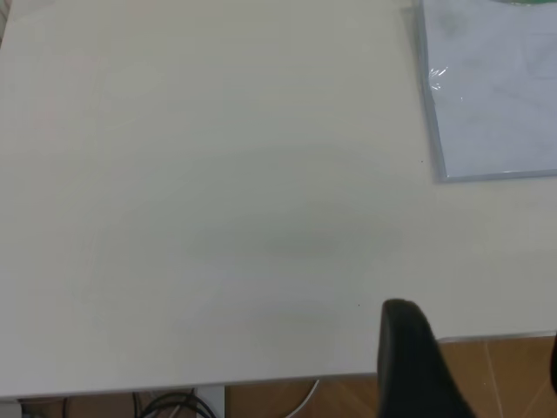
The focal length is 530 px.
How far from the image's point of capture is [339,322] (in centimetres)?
46.1

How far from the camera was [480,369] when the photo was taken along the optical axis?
1241 millimetres

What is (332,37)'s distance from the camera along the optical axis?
1.982 ft

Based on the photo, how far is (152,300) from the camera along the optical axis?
1.556 feet

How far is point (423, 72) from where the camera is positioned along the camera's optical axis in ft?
1.895

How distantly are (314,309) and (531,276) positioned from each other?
0.635 ft

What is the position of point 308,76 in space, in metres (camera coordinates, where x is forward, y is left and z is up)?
(0.582, -0.026, 0.152)

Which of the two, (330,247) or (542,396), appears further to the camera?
(542,396)

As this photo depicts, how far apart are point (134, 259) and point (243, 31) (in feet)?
0.960

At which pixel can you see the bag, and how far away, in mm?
(496,96), 559 mm

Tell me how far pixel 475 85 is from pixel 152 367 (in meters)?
0.425

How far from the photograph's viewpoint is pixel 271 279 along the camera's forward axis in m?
0.480

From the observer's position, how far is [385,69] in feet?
1.911

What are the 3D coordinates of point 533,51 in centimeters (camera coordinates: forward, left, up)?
(58.2, -26.8, 17.7)

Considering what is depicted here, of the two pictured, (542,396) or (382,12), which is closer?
(382,12)

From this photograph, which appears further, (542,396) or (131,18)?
(542,396)

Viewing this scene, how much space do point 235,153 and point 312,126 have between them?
0.280 feet

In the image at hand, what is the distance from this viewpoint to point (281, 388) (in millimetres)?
1217
